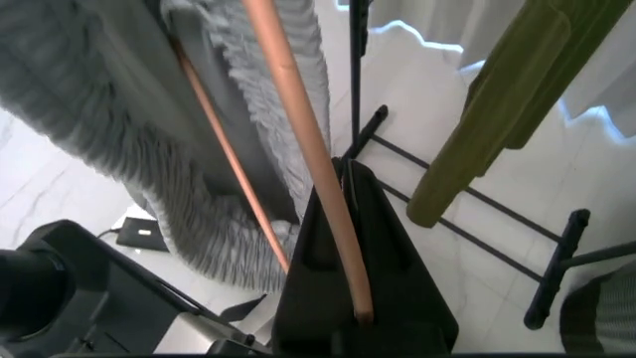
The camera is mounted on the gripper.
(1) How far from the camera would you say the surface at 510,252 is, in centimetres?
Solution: 99.7 cm
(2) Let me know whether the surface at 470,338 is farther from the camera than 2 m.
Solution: no
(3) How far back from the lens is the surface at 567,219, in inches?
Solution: 40.1 in
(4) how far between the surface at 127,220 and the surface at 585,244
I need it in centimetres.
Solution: 151.2 cm
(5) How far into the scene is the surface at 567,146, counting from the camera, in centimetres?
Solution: 110.5 cm
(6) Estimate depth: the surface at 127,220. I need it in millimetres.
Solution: 1113 mm
